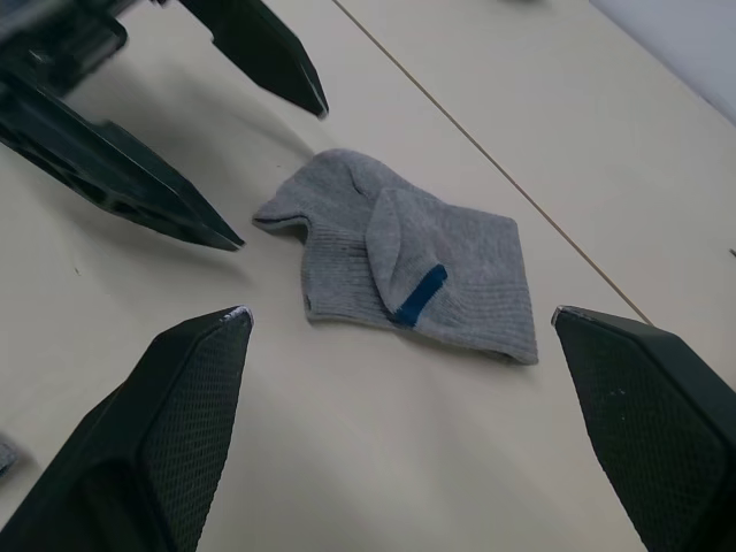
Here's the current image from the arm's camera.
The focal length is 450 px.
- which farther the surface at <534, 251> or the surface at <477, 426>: The surface at <534, 251>
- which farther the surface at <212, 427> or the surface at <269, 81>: The surface at <269, 81>
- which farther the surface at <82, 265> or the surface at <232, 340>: The surface at <82, 265>
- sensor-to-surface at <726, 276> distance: 30.4 cm
